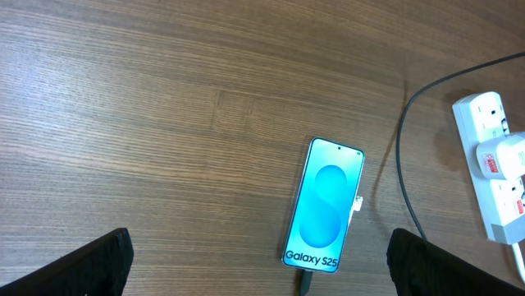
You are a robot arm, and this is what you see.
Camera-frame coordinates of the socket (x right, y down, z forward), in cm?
(28.1, -4.2, 34.0)
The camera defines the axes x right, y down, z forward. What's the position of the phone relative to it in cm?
(7.3, 4.9, 30.2)
